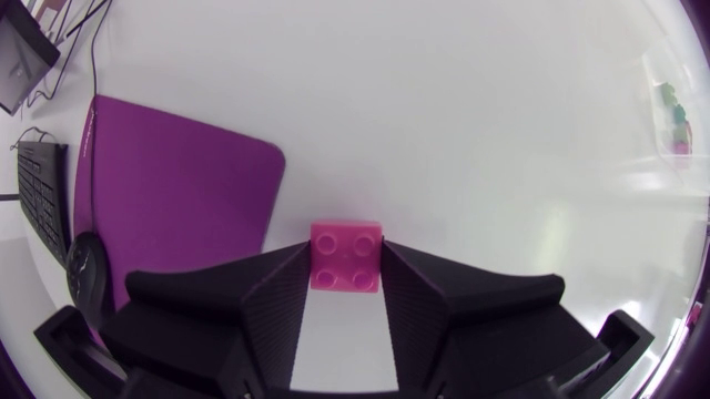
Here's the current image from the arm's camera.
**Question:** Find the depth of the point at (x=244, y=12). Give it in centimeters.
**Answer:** 14.1 cm

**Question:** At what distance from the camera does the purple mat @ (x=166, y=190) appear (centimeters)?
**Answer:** 14.2 cm

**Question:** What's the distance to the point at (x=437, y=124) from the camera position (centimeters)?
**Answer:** 13.1 cm

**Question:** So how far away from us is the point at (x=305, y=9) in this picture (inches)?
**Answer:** 5.4 in

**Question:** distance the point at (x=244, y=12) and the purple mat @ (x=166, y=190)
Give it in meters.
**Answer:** 0.137 m

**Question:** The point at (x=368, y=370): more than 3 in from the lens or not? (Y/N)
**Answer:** Y

